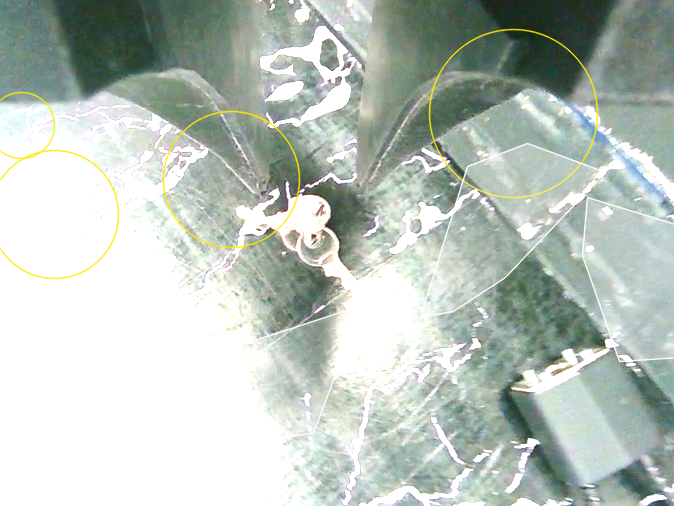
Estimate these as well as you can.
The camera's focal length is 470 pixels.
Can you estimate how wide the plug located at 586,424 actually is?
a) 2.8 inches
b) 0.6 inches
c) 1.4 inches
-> c)
